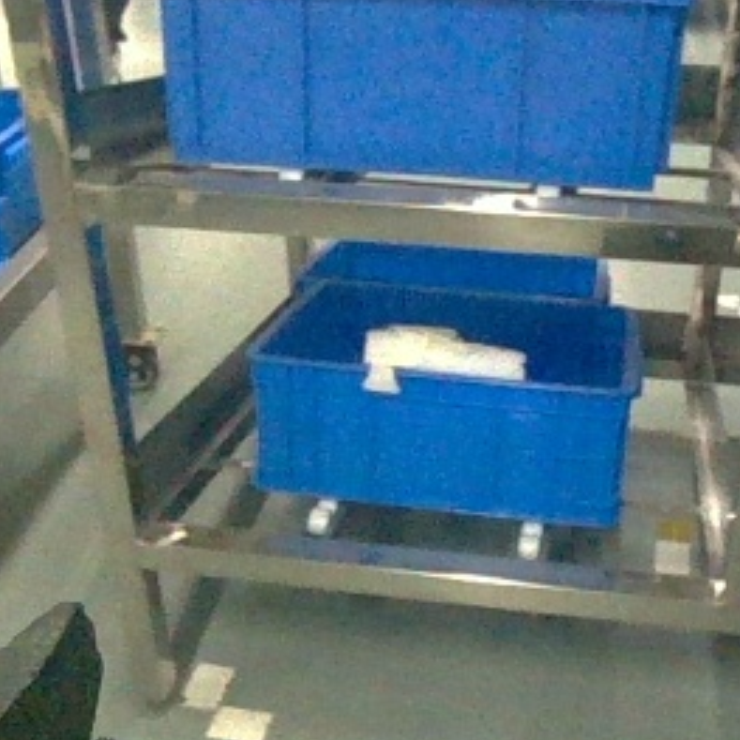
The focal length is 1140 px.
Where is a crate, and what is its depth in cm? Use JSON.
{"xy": [468, 445], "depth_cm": 124.2}
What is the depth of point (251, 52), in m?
0.999
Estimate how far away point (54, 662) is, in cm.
9.0
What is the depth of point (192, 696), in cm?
138.2
